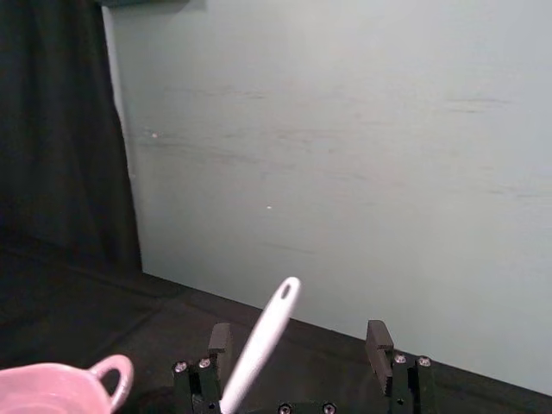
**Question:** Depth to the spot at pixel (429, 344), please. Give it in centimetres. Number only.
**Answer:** 70.4

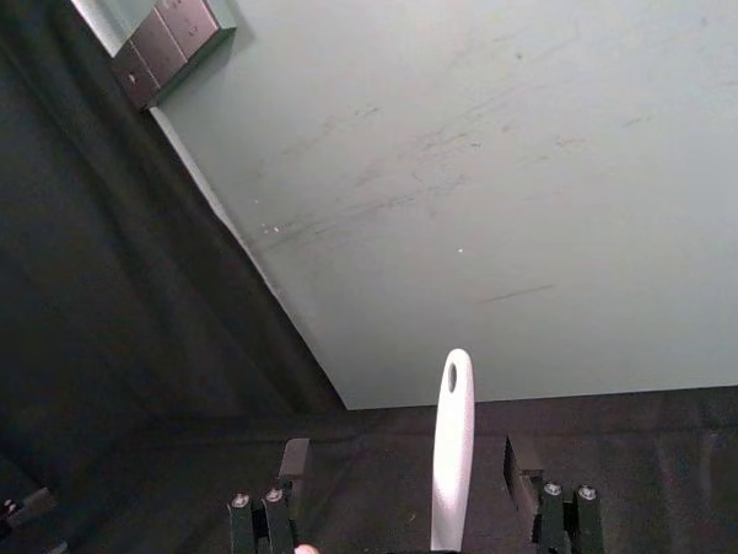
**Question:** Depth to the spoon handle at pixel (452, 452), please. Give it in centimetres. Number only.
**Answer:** 16.1

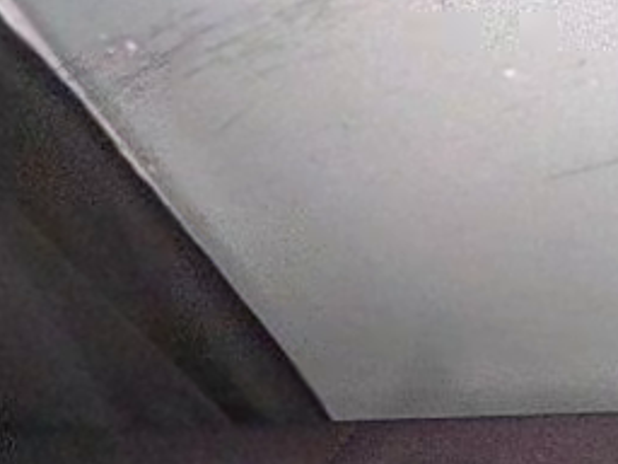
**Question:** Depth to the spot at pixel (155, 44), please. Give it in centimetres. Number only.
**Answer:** 83.7

